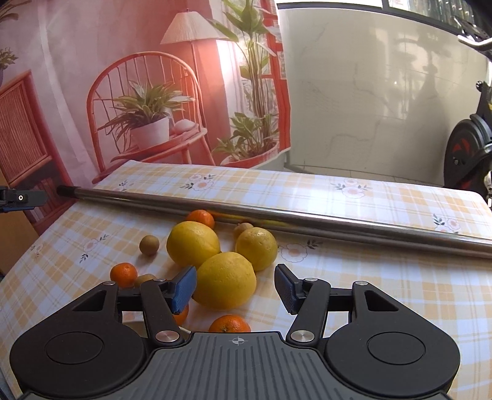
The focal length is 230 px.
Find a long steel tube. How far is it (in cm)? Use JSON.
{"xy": [346, 230], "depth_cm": 25.1}
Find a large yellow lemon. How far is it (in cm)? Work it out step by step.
Pixel: (226, 278)
Opposite edges: (220, 310), (232, 252)
Size in pixels = √((232 - 220)² + (310 - 252)²) = 59 px
Actual size ≈ 5.5 cm
Distance from the camera = focal length · actual size / size in pixels = 230 · 5.5 / 59 = 21.4 cm
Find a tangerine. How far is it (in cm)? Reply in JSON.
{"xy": [123, 274], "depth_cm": 24.2}
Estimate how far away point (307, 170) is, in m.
1.310
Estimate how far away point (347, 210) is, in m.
0.306
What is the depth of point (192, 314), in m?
0.219
